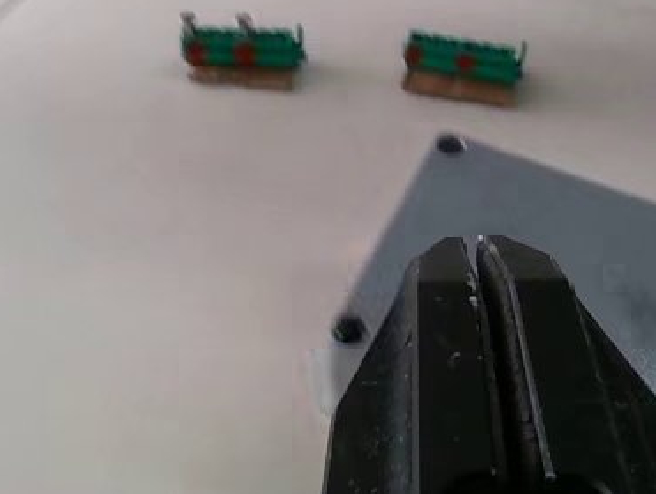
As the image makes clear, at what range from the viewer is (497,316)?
0.07 meters

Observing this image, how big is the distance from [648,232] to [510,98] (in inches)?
4.83

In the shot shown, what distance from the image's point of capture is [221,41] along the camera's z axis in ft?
0.91

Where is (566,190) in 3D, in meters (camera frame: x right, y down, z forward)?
(0.063, -0.015, 0.177)

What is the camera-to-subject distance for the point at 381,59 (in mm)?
295

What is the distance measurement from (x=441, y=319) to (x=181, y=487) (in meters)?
0.15

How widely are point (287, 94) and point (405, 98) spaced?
0.159 feet

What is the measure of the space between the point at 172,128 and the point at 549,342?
23.1 centimetres

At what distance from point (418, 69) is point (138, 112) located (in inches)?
4.47

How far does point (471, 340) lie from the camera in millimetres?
68

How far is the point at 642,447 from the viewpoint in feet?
0.20

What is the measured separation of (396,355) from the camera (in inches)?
2.74

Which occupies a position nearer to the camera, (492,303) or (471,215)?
(492,303)

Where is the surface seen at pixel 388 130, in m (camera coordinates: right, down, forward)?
(0.024, -0.046, 0.271)

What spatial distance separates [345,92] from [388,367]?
0.746ft

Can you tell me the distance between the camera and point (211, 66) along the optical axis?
0.29 meters

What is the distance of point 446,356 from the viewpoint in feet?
0.22

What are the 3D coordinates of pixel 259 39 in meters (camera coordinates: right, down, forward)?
(-0.027, -0.083, 0.278)

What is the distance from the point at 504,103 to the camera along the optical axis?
10.79 inches
